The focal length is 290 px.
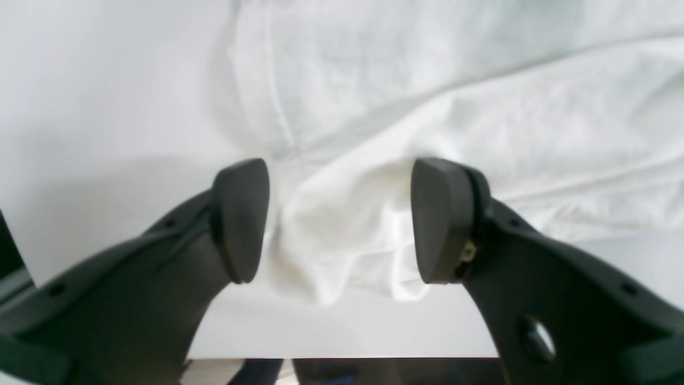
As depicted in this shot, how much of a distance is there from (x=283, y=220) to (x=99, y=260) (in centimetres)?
12.2

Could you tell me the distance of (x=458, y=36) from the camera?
0.442 feet

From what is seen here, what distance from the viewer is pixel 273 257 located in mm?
193

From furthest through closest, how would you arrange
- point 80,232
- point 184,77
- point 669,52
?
point 80,232 → point 184,77 → point 669,52

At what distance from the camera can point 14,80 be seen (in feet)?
0.616

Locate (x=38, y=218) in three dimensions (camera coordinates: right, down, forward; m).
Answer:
(-0.247, 0.018, 0.228)

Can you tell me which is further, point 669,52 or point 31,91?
point 31,91

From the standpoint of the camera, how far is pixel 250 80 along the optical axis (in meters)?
0.161

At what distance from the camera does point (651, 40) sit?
0.122 meters

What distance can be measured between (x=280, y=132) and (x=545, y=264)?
14.2cm

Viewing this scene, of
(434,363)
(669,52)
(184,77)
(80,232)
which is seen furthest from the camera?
(434,363)

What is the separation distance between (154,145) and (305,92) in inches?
4.23

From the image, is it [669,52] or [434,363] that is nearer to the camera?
[669,52]

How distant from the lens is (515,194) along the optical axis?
15.5 cm

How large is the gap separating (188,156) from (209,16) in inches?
3.21

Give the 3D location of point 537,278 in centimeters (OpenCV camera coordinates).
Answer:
(4.3, 1.9, 6.5)

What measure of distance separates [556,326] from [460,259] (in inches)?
1.05

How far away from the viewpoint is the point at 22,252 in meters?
0.245

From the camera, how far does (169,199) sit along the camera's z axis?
19.7 cm

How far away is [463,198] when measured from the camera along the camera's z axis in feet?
0.256

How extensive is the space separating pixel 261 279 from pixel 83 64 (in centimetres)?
17.5

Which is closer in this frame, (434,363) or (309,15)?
(309,15)

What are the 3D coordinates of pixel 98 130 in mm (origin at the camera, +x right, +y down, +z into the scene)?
(-164, -43, 189)
